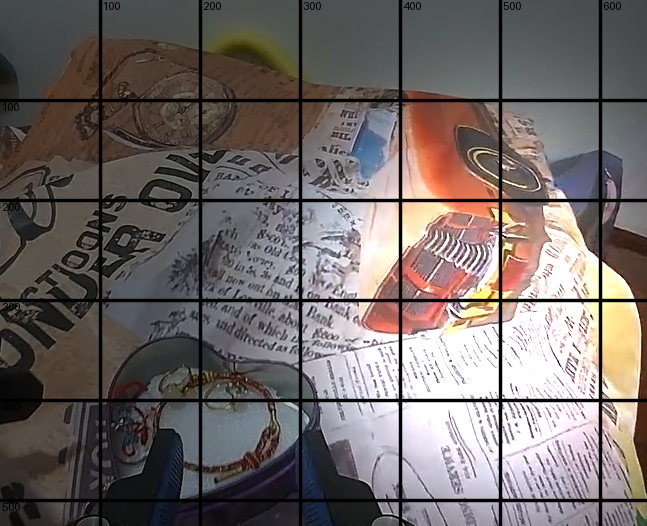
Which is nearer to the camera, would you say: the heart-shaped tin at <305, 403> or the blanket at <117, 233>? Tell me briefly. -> Going with the heart-shaped tin.
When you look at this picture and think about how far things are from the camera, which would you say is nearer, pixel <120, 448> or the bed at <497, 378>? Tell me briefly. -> Going with pixel <120, 448>.
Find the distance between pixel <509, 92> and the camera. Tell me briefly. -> About 1.247 m.
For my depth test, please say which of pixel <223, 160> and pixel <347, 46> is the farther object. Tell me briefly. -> Pixel <347, 46>, by depth.
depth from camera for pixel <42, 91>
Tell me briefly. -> 1.321 m or so.
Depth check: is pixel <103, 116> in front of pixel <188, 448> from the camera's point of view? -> No.
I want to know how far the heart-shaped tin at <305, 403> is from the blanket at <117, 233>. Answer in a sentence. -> They're about 0.198 m apart.
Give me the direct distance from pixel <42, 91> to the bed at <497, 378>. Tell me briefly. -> Roughly 1.712 m in a straight line.
